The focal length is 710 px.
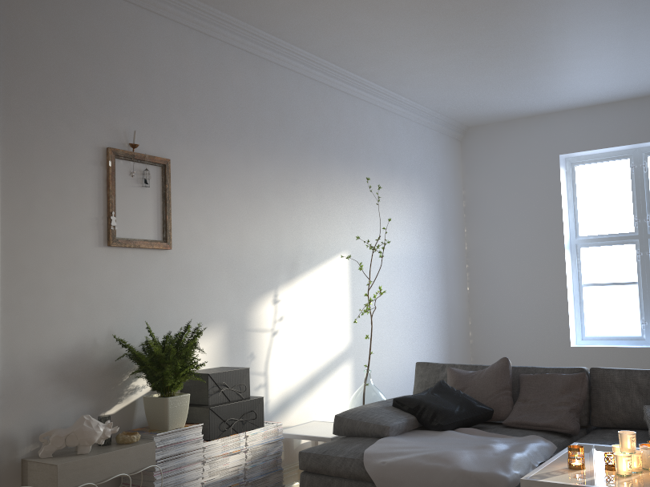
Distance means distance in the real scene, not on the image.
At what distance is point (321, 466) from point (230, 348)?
90cm

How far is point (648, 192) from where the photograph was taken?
6.19 metres

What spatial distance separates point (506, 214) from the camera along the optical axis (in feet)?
21.8

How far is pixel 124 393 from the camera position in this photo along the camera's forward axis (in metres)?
3.33

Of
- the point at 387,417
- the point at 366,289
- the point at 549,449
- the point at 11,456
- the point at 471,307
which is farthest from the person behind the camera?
the point at 471,307

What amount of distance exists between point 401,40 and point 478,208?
2.68 m

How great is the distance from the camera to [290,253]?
450 cm

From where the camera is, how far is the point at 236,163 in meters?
4.13

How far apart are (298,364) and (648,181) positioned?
3.67 meters

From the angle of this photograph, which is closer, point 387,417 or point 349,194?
point 387,417

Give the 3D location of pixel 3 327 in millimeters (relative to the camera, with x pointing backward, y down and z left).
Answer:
(-2849, 337, 1295)

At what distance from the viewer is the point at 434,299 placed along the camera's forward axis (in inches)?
244

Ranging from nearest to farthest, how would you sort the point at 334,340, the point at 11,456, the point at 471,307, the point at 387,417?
the point at 11,456 → the point at 387,417 → the point at 334,340 → the point at 471,307

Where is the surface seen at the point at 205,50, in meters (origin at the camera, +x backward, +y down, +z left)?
(-3.98, -1.08, 0.67)

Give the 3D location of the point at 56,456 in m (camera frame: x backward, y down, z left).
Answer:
(-2.80, 0.84, 1.06)

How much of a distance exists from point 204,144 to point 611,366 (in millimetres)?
4101

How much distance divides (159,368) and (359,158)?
2.63m

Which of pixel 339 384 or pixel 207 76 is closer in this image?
pixel 207 76

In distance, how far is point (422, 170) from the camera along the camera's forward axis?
20.3ft

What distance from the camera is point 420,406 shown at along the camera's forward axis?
12.7ft

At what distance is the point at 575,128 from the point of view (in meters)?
6.34

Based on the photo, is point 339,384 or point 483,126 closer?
point 339,384

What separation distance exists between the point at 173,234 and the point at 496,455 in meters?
1.91
